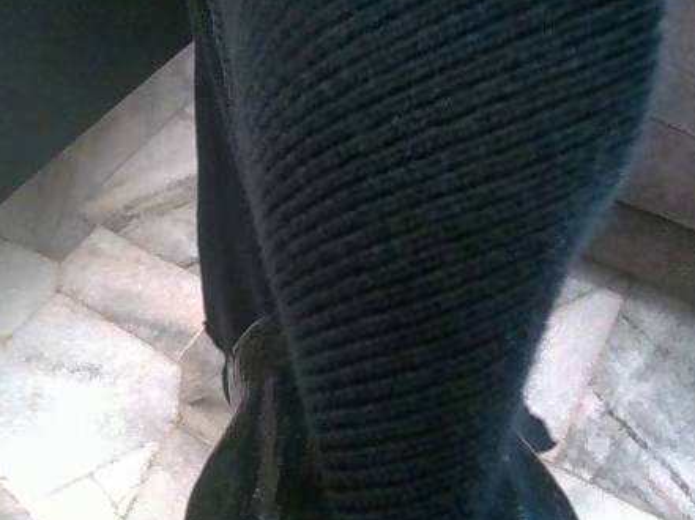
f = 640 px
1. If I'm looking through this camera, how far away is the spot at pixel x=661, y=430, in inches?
About 31.2 in from the camera.
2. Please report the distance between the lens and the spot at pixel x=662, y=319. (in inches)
The camera is 34.6 in from the spot at pixel x=662, y=319.
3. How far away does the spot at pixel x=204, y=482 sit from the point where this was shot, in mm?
That's 69 mm.
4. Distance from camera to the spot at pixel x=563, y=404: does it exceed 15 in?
Yes
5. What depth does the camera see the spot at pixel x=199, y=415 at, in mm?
Maybe 823 mm.
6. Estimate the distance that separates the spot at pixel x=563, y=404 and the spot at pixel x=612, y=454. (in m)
approx 0.078 m
